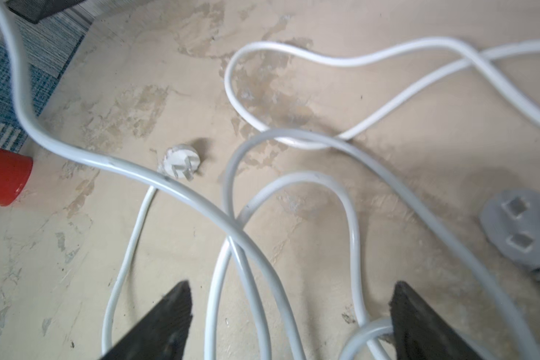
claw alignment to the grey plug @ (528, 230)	12 centimeters right, then 0 centimeters up.
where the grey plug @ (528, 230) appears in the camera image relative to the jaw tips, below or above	Above.
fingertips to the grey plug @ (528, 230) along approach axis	3 centimeters.
